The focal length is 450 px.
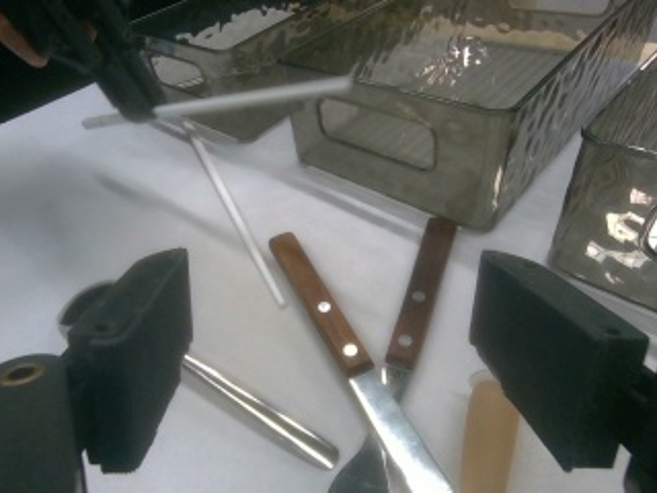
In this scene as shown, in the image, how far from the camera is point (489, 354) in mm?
99

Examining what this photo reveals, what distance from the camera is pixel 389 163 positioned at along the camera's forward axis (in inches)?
10.66

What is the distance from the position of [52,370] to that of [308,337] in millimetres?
164

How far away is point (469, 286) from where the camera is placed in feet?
0.771

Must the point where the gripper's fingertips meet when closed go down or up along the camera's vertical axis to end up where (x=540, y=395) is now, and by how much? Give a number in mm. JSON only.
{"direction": "down", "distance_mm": 20}

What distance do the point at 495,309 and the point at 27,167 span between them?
41.9cm

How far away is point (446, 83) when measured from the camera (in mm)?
395

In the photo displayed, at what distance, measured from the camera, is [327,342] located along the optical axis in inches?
8.19

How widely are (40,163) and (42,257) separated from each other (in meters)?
0.140

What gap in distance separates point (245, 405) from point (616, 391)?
0.512 feet

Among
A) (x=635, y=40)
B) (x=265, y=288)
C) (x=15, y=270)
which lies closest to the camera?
(x=265, y=288)

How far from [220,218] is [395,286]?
0.417 ft

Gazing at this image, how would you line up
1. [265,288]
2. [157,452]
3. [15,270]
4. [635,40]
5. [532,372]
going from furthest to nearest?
[635,40] → [15,270] → [265,288] → [157,452] → [532,372]

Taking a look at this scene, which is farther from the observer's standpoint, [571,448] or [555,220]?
[555,220]

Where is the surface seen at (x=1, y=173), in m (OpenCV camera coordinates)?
(-0.292, -0.065, 0.373)

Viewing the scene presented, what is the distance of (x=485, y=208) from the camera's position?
0.813 ft

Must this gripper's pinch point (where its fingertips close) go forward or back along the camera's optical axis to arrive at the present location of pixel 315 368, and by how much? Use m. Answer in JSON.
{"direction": "forward", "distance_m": 0.095}

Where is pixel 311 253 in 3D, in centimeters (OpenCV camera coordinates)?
(-1.1, 0.4, 26.3)

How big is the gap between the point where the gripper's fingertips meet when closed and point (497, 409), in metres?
0.102

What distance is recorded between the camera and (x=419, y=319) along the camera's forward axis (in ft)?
0.693

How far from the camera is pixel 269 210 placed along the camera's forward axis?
0.970ft

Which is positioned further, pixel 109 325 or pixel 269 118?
pixel 269 118

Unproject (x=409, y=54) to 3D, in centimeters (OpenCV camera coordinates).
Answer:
(7.0, -16.8, 39.6)

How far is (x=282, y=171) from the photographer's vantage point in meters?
0.327

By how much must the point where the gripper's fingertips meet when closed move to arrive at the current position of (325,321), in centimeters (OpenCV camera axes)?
(-0.1, 2.9, 10.0)

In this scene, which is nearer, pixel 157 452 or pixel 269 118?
pixel 157 452

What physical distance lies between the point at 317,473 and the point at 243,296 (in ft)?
0.333
